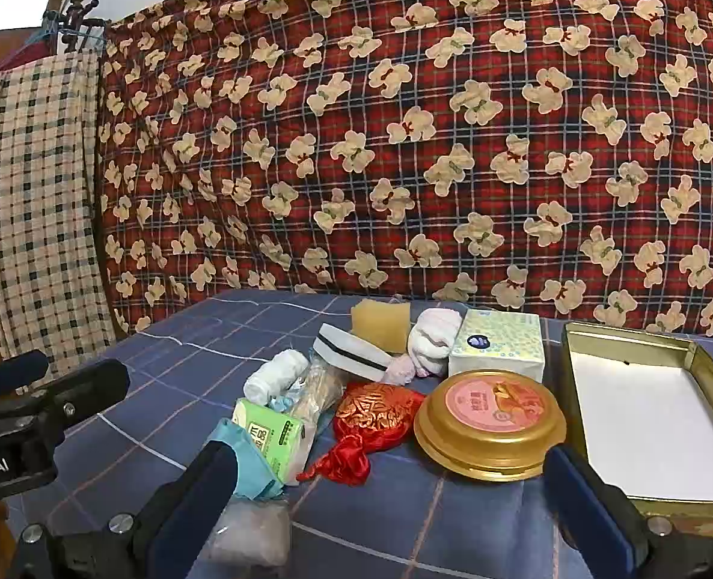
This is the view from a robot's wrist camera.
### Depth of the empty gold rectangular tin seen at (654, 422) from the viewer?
10.1 in.

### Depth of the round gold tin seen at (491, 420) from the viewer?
9.1 in.

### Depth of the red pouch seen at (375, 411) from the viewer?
11.3 in.

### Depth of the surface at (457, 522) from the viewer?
8.0 in.

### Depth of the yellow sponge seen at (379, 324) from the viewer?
14.7 in.

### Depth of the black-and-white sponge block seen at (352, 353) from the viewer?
12.7 in.

